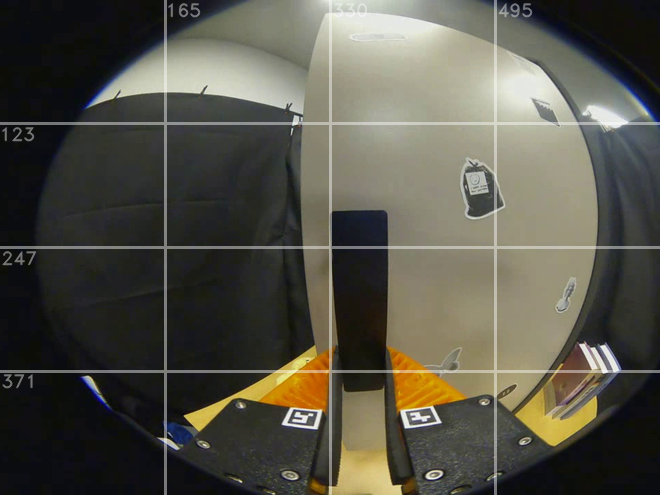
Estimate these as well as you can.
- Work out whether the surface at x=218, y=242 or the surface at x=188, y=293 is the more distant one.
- The surface at x=218, y=242.
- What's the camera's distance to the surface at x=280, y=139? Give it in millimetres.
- About 1140 mm.
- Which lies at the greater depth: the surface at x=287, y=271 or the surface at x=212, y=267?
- The surface at x=287, y=271.
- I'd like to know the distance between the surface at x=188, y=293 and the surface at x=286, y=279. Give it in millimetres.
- About 470 mm.
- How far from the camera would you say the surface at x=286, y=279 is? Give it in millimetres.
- About 1054 mm.
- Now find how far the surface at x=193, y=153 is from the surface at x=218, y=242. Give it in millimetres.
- About 476 mm.
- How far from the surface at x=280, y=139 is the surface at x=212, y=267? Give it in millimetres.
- About 866 mm.
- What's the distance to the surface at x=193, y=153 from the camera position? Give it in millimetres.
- About 778 mm.
